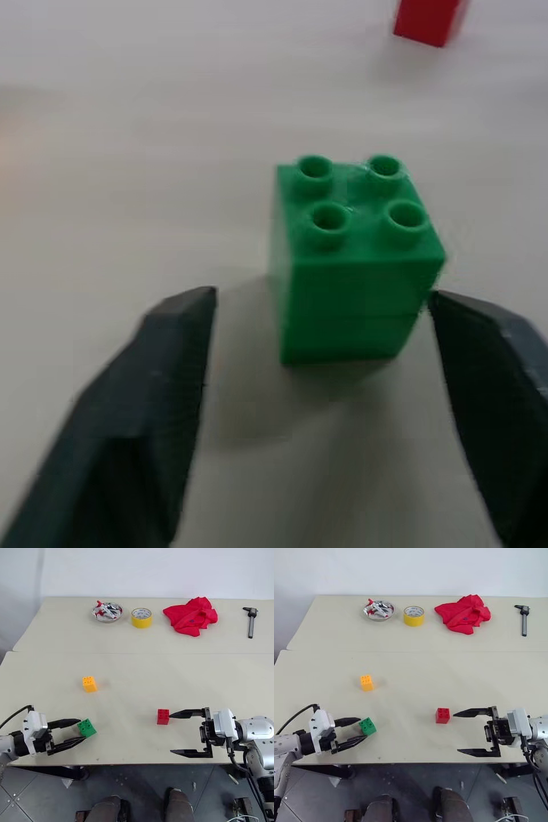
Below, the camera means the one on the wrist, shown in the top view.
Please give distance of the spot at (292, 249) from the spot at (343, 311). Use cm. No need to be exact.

2 cm.

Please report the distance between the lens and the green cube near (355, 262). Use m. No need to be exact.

0.08 m.

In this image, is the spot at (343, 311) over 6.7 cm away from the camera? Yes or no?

Yes.

